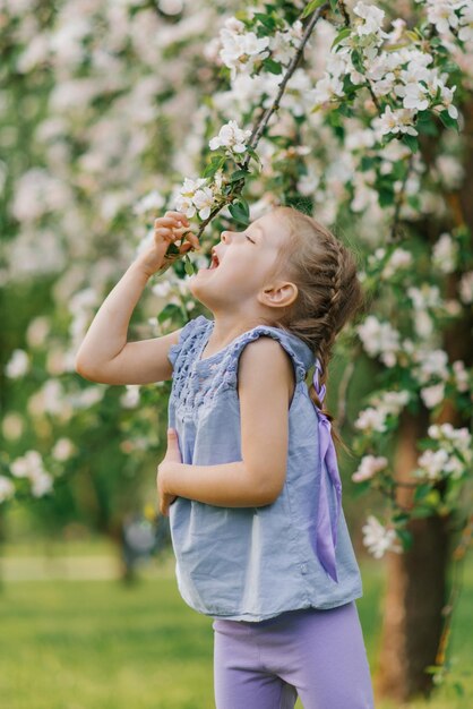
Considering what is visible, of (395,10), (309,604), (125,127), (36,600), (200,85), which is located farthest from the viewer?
(36,600)

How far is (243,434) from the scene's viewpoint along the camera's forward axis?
3.12 meters

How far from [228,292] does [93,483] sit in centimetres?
1971

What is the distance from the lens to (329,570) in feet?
10.5

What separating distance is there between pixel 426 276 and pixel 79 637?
560 centimetres

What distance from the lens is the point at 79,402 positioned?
25.3ft

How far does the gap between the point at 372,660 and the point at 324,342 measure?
7.08 m

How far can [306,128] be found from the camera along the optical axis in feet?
19.8

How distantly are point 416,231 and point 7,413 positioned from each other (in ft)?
37.3

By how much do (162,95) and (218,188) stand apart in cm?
500

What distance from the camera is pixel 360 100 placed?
204 inches

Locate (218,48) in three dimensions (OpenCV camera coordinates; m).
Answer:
(-0.05, -0.86, 5.16)

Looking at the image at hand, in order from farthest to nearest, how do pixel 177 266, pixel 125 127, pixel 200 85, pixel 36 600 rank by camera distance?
pixel 36 600 > pixel 125 127 > pixel 200 85 > pixel 177 266

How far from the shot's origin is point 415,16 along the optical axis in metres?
6.31

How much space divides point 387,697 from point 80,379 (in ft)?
7.21

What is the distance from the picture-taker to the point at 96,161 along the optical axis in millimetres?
9646

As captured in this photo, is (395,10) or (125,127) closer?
(395,10)

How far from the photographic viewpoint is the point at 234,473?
3.10 metres

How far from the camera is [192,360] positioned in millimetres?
3471

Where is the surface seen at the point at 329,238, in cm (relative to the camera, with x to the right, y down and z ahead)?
(17, -22, 341)

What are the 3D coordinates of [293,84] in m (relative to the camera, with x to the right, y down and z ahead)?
(0.15, -0.73, 4.97)

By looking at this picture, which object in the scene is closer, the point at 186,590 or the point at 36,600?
the point at 186,590

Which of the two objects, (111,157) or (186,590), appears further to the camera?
(111,157)
